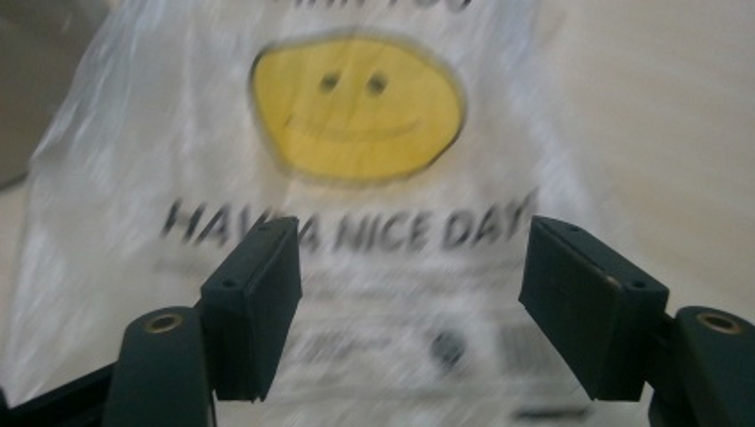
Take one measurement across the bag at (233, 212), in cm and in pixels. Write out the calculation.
True size ≈ 23.0 cm
Endpoints: (31, 212), (604, 212)
Apparent size = 604 - 31 = 573 px
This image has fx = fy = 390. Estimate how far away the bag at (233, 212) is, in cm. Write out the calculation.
Distance from the camera = focal length · true size / apparent size = 390 · 23.0 / 573 = 15.7 cm
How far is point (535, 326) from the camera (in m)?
0.129
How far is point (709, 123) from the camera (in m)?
0.180
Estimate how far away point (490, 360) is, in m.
0.133
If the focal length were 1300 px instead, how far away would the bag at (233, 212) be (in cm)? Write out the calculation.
Distance from the camera = focal length · true size / apparent size = 1300 · 23.0 / 573 = 52.2 cm
